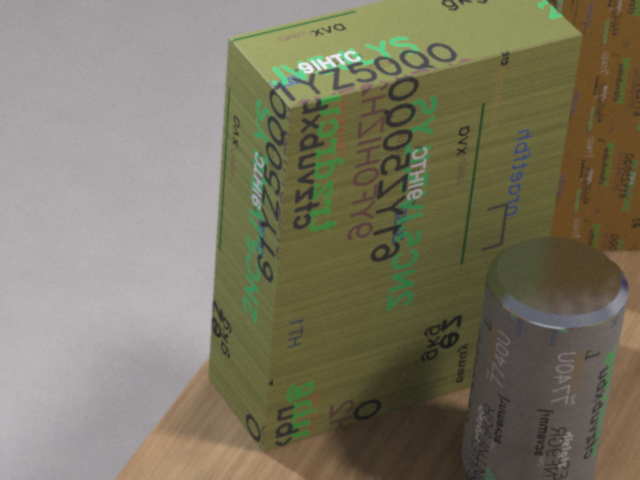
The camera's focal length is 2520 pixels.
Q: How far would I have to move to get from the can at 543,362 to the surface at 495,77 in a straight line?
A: 0.13 m
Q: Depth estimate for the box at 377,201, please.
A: 1.17 m
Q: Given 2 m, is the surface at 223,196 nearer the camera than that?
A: yes
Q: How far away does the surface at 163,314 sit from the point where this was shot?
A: 2.45 m
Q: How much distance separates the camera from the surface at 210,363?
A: 1.27 m
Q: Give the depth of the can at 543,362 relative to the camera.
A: 1.16 m
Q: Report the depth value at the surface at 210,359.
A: 1.27 m
